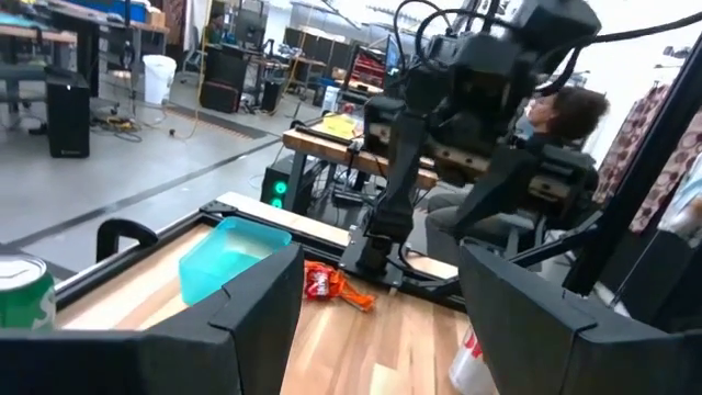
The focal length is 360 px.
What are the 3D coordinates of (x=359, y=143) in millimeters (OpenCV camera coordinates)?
(31, -302, 1875)

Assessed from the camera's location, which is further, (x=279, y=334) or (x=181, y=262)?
(x=181, y=262)

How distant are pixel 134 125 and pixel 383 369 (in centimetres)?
445.6

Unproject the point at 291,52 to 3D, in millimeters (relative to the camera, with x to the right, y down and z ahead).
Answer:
(-960, -2298, 5483)

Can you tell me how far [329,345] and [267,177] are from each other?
1908 millimetres

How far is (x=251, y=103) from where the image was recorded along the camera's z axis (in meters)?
5.857

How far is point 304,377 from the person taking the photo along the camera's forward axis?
459 millimetres

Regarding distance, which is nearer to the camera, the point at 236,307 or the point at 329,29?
the point at 236,307

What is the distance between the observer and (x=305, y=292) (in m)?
0.619

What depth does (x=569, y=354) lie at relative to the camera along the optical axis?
6.1cm

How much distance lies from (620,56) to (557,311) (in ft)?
16.647

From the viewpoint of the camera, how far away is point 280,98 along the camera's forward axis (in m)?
5.902

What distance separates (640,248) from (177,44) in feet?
20.364

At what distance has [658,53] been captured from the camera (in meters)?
3.745

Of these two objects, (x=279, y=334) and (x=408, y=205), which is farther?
(x=408, y=205)

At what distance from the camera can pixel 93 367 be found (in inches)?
1.37

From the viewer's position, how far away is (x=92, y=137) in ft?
11.191
